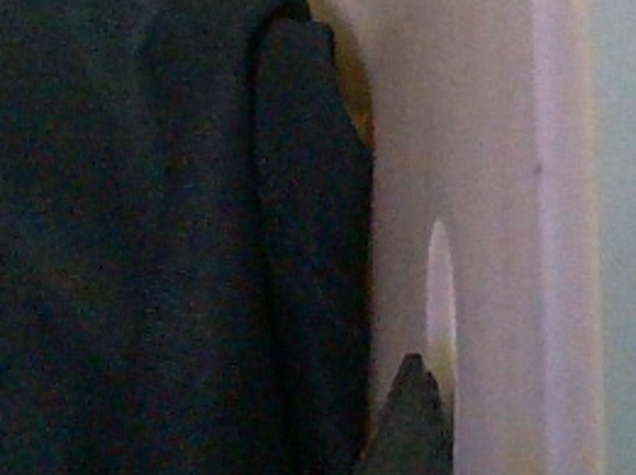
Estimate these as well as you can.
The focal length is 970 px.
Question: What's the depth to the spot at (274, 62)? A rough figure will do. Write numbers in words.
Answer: one hundred eighty-eight millimetres

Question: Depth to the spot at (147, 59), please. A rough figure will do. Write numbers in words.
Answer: one hundred ninety-five millimetres

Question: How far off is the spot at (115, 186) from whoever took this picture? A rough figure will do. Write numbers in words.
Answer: one hundred ninety-six millimetres

